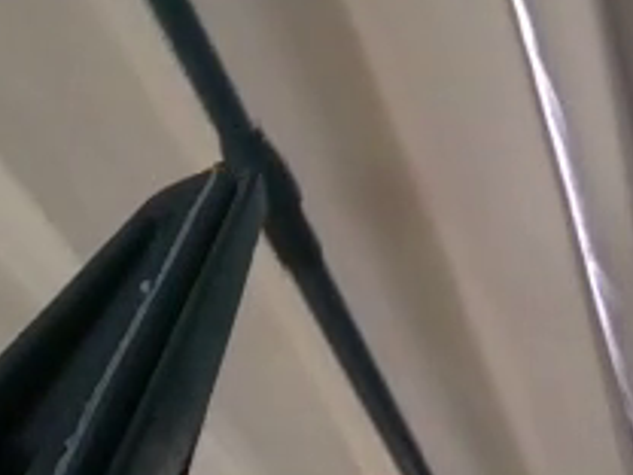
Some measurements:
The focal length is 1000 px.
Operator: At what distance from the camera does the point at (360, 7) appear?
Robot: Approx. 30.0 in.
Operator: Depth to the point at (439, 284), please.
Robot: Approx. 38.3 in.
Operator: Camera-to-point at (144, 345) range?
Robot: Approx. 5.1 in.
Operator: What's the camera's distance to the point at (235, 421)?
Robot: Approx. 41.9 in.
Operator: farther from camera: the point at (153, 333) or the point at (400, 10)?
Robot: The point at (400, 10).
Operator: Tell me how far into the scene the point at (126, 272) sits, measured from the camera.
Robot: Approx. 5.5 in.
